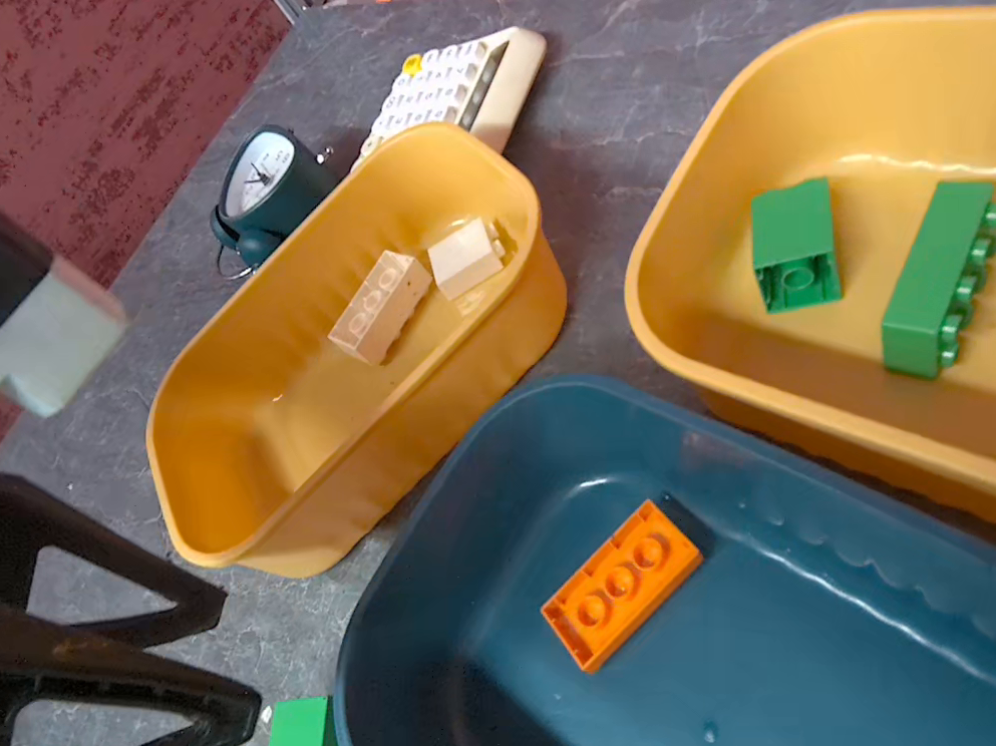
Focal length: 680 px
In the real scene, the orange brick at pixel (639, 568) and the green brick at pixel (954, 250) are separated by 16.1 centimetres, point to point.
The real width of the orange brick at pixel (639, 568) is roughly 3.4 centimetres.
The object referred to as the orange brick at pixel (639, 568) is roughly 6.5 centimetres long.
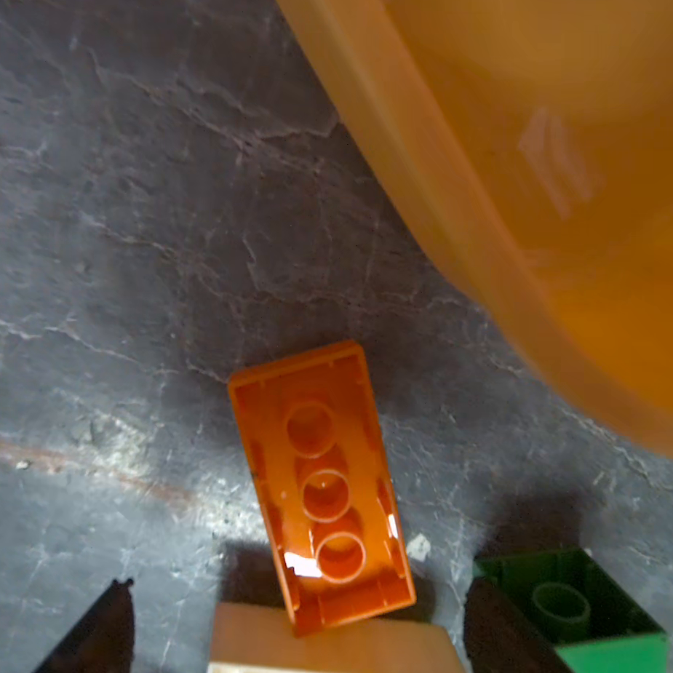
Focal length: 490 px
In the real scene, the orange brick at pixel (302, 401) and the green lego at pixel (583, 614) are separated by 8.5 centimetres, point to point.
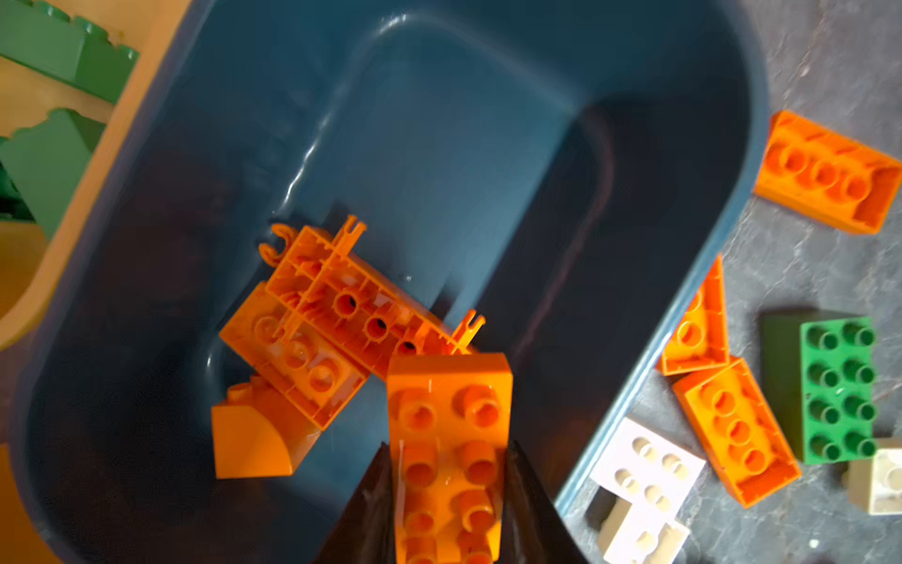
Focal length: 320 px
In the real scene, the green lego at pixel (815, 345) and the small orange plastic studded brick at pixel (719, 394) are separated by 4.4 centimetres, point to point.
